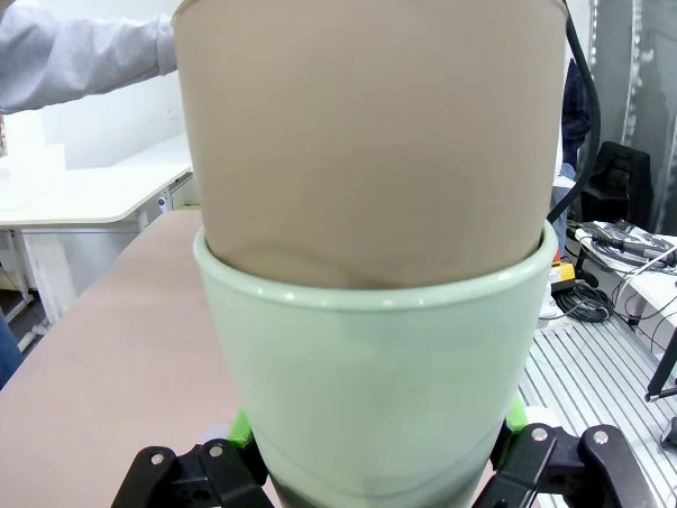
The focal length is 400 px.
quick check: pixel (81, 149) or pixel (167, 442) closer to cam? pixel (167, 442)
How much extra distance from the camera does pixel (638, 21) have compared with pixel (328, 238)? 2153 mm
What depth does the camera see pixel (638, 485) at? 62 mm
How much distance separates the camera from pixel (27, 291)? 2119 mm
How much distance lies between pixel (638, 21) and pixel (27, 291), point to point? 4898 mm
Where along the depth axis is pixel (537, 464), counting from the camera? 78 mm
